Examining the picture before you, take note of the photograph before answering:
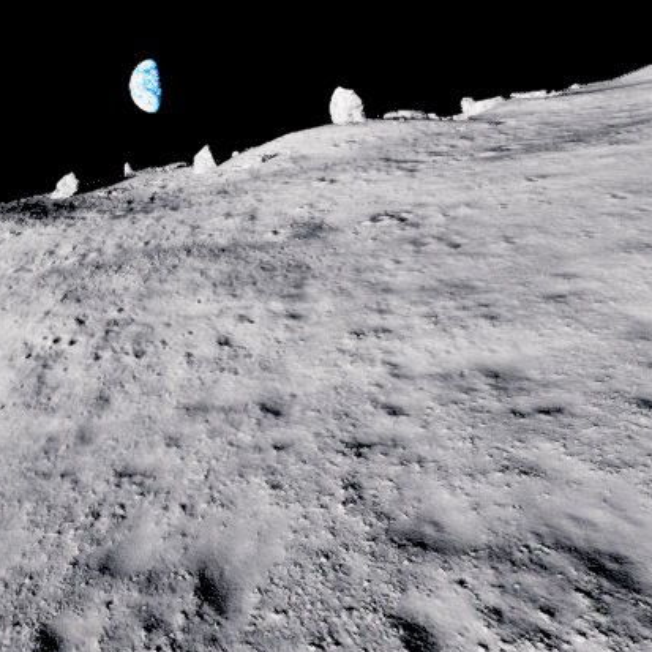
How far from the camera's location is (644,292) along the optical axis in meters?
10.4

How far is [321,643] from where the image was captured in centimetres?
489

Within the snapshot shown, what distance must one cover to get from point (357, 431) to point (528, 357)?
135 inches

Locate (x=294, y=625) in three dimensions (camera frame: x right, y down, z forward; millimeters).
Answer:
(-341, 3105, 5125)

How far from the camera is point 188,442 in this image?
903 centimetres

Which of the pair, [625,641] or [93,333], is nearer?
[625,641]

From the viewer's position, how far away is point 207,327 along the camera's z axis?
46.5ft

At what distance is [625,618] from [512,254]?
10.3 metres

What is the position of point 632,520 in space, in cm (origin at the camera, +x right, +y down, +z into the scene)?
(322, 207, 559)

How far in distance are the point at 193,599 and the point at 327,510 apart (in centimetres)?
197

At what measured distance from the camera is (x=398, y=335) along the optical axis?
36.5 feet

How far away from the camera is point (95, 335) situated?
1576 centimetres

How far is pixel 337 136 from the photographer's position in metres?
40.9

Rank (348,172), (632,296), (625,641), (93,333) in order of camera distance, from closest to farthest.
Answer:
(625,641), (632,296), (93,333), (348,172)

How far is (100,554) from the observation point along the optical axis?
6.67m

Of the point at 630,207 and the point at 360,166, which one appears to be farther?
the point at 360,166

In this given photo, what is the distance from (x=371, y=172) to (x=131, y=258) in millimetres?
14058

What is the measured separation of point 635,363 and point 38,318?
19.2m

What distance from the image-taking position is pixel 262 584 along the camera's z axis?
5691 millimetres

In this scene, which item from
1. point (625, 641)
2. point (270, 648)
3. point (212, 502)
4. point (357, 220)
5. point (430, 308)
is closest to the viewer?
point (625, 641)

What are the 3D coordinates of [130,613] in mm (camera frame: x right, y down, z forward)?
(-2298, 3358, 5636)

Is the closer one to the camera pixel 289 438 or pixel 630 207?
pixel 289 438

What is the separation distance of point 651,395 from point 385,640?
5.24 metres
